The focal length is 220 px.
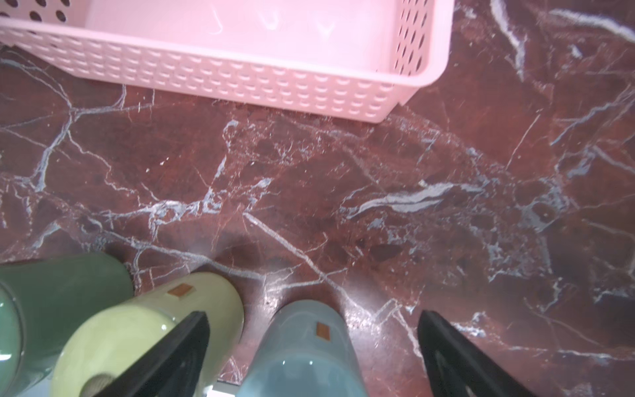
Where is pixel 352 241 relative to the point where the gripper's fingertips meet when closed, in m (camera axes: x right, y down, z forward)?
(0.037, -0.011, 0.113)

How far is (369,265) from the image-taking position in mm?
206

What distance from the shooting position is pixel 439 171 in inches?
8.33

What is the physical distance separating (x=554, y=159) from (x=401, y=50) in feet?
0.577

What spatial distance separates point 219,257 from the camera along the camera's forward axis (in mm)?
209

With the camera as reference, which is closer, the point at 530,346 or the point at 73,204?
the point at 530,346

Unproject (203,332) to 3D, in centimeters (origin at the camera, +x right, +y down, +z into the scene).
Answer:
(-4.5, 5.4, 9.4)

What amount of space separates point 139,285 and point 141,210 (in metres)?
0.065

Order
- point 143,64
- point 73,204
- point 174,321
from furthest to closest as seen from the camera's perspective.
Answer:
point 73,204 → point 143,64 → point 174,321

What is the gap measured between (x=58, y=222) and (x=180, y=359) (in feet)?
0.803

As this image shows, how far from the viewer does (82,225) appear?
215mm

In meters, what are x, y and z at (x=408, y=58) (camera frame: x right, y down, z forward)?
(0.074, -0.098, 0.171)

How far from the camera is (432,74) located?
0.133m

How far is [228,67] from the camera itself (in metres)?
0.157

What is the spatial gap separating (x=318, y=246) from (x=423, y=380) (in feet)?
0.465

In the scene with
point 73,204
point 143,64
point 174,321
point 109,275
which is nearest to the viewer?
point 174,321

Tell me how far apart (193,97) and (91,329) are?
18.9 cm

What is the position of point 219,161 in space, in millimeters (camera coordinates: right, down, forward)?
(-89, -31, 217)

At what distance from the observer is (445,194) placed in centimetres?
21.0

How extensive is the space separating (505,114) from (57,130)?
443 mm

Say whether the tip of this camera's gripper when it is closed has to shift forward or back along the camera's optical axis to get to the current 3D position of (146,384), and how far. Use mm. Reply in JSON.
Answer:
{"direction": "back", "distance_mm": 33}

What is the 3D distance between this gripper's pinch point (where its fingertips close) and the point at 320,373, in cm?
4.4

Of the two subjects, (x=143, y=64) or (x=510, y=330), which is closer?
(x=143, y=64)

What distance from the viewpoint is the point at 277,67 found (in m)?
0.147

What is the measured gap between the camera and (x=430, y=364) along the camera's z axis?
8.7 cm

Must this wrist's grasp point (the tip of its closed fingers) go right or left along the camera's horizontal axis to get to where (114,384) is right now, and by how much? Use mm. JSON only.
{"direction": "left", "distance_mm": 54}
